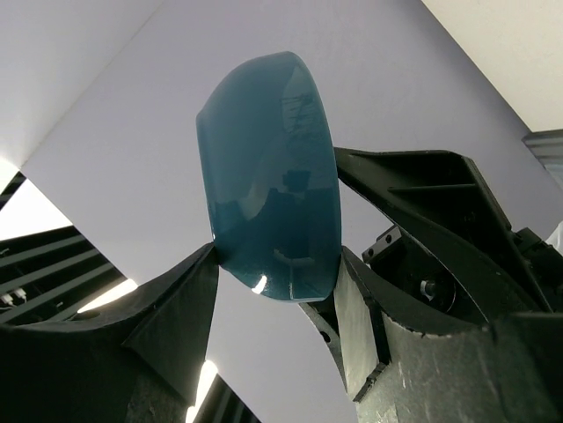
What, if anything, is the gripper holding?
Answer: A glossy blue-teal bowl or cup
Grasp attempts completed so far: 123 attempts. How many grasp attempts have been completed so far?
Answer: So far, 123 attempts have been completed.
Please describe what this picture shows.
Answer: A black robotic gripper holds a glossy blue-teal bowl or cup in front of a plain pale wall, with bright lights and dark slats at the left.
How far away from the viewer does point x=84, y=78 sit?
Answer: Its depth is about 71 centimetres.
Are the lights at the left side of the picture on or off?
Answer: On
